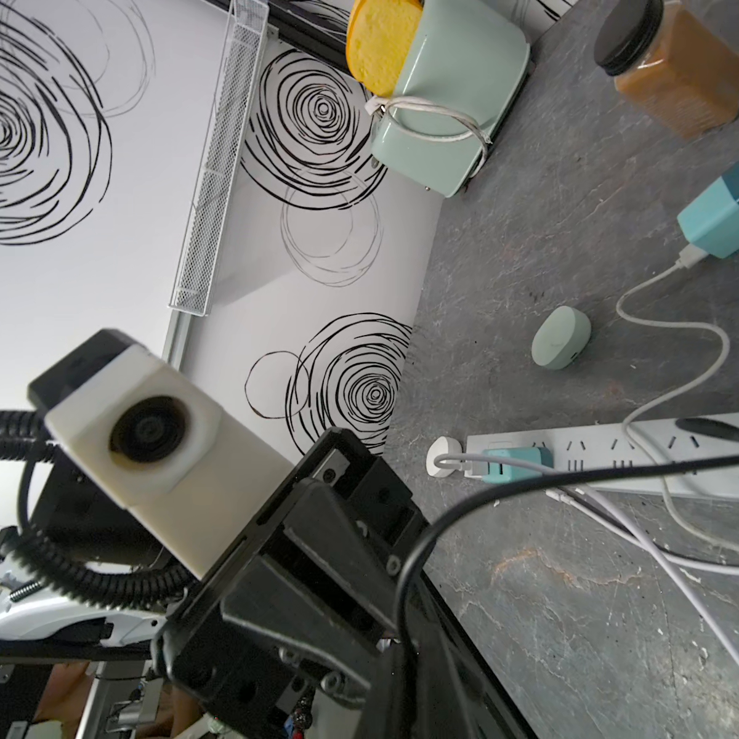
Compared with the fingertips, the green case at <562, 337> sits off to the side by 13 centimeters to the right.
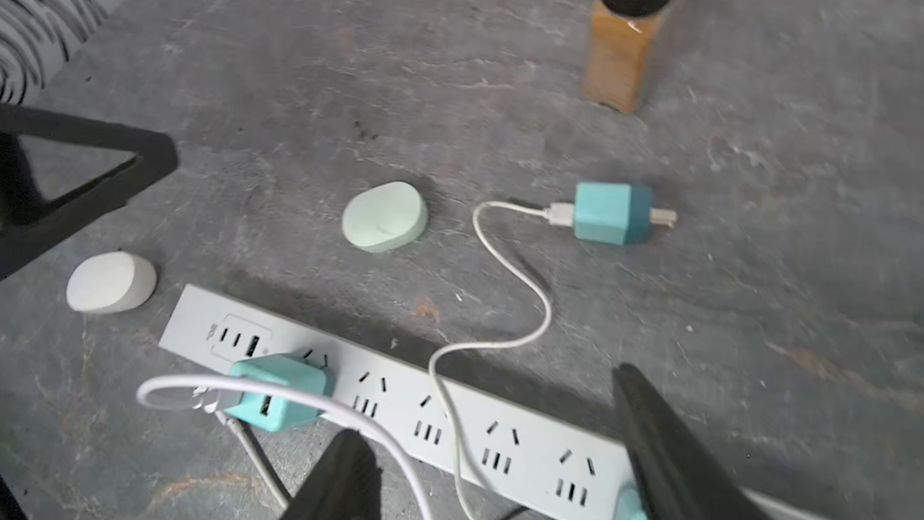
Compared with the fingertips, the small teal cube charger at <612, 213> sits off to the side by 7 centimeters to the right.
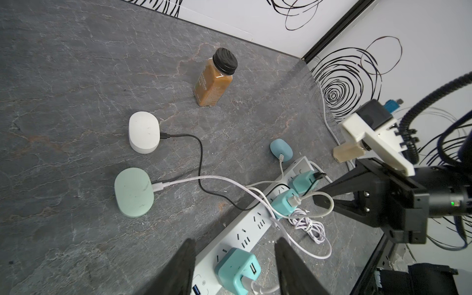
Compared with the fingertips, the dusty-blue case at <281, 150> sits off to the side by 11 centimeters to the right.
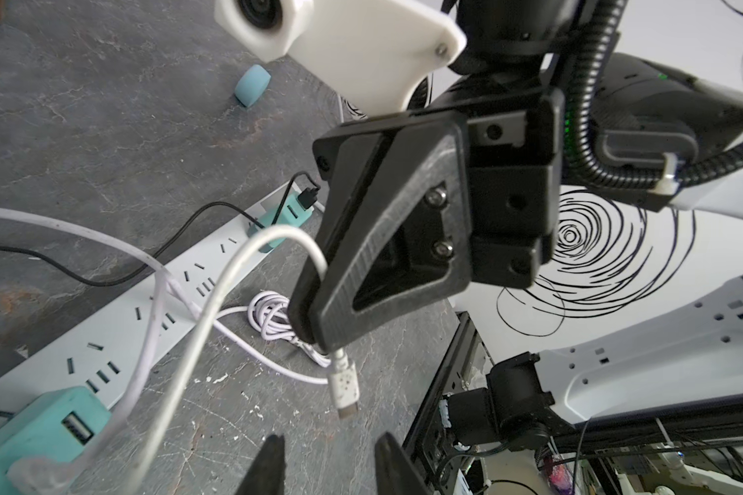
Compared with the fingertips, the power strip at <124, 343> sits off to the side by 12 centimeters to the left.
